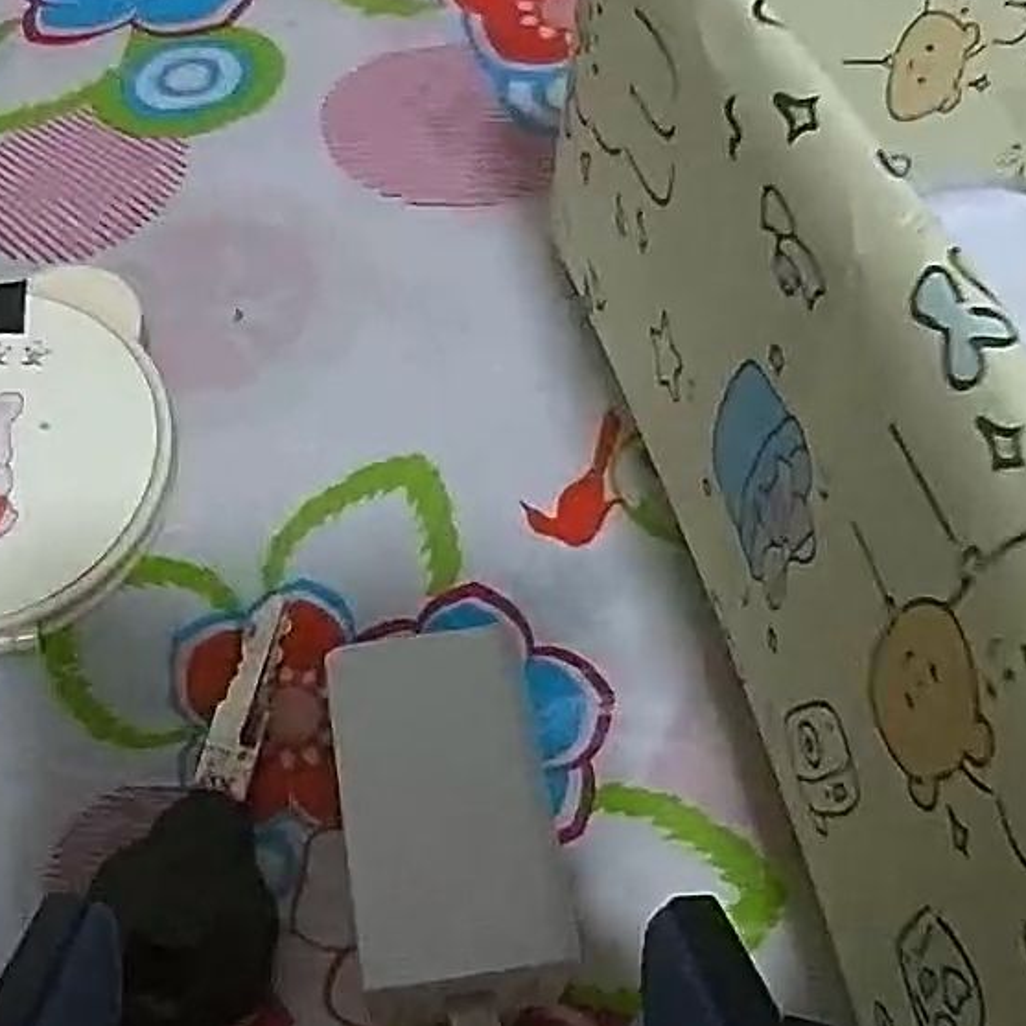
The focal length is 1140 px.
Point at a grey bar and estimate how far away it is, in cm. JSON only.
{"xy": [444, 829], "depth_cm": 13.7}
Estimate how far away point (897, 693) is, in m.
0.116
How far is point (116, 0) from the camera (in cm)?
28.7
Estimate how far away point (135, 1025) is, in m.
0.159
